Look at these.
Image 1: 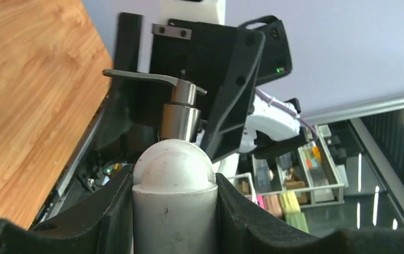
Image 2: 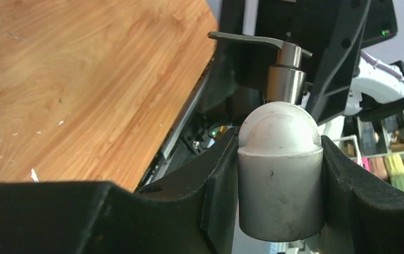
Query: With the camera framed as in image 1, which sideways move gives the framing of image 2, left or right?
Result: left
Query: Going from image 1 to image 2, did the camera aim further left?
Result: yes
